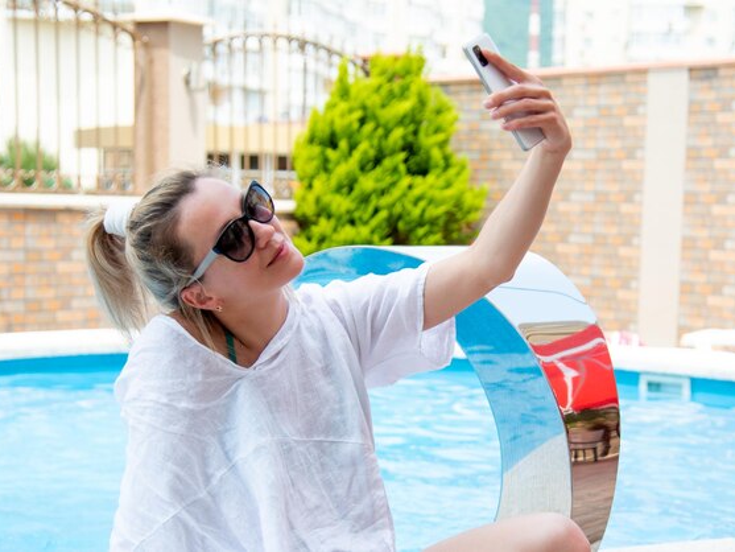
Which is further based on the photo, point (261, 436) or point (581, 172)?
point (581, 172)

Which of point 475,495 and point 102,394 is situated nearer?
point 475,495

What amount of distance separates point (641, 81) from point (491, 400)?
21.3 ft

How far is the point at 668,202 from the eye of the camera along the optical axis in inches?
341

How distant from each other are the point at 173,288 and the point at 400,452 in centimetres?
341

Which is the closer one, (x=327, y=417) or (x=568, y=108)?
(x=327, y=417)

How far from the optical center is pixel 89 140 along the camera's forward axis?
11108 millimetres

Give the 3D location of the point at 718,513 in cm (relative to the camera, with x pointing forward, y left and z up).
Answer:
(415, -139, -94)

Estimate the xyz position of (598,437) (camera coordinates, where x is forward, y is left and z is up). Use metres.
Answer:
(2.58, -0.57, -0.40)

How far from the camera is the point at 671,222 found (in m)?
8.65

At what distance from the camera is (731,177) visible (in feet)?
27.5

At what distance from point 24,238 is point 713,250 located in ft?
17.6

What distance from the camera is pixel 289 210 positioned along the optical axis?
30.4 ft

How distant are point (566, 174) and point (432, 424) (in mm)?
4105

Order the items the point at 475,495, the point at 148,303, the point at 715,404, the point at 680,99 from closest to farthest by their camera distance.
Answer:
the point at 148,303 < the point at 475,495 < the point at 715,404 < the point at 680,99

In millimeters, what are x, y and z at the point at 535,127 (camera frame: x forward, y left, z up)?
(1674, -267, 237)

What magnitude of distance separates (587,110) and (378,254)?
663 cm

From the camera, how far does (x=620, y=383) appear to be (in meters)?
6.47

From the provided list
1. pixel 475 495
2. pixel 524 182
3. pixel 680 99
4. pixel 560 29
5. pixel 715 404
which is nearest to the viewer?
pixel 524 182

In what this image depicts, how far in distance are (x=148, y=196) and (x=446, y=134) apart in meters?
7.76

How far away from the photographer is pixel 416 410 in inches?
240

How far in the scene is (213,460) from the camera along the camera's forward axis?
177 cm

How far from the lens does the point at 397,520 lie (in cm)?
406
